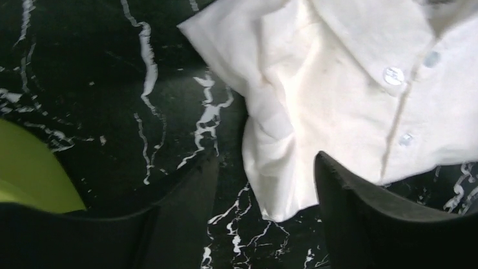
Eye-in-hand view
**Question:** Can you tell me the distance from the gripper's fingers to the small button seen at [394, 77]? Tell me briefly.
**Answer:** Estimated at 10.9 cm.

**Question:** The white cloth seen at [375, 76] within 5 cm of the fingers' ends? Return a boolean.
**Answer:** False

